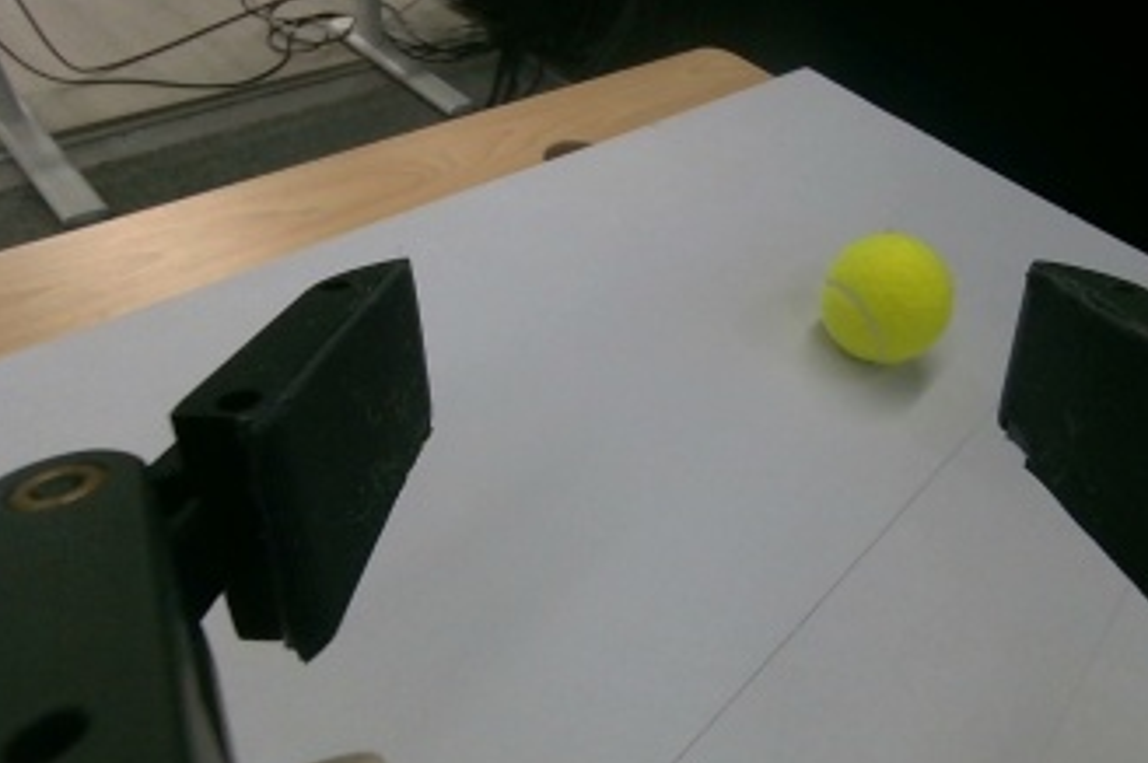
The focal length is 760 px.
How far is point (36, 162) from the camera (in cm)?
137.6
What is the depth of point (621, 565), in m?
0.292
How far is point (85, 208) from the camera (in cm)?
131.1
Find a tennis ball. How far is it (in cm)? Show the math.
Location: (887, 285)
Endpoints: (889, 232), (889, 362)
Span in the image = 362 − 232 = 130 px
Real span ≈ 6.4 cm
Depth = focal length × real span ÷ span in the image = 760 × 6.4 ÷ 130 = 37.4 cm
